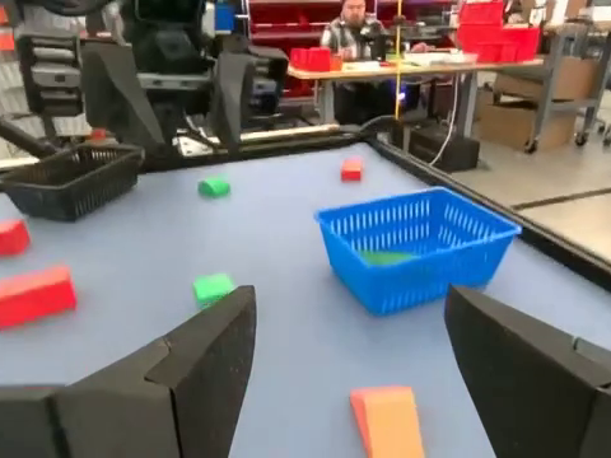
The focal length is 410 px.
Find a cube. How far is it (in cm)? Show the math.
Pixel: (5, 235)
Edge pixels: (2, 221), (8, 255)
Apparent span = √((8 - 2)² + (255 - 221)²) = 35 px
True span ≈ 3.7 cm
Distance from the camera = focal length × true span / apparent span = 410 × 3.7 / 35 = 43.3 cm
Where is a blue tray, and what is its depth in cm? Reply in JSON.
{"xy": [441, 237], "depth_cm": 43.1}
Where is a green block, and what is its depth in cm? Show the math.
Pixel: (214, 286)
Edge pixels: (195, 296), (229, 279)
Apparent span = √((229 - 195)² + (296 - 279)²) = 38 px
True span ≈ 3.1 cm
Distance from the camera = focal length × true span / apparent span = 410 × 3.1 / 38 = 33.4 cm
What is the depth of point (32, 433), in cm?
3.5
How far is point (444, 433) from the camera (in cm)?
23.9
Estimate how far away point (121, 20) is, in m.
0.296
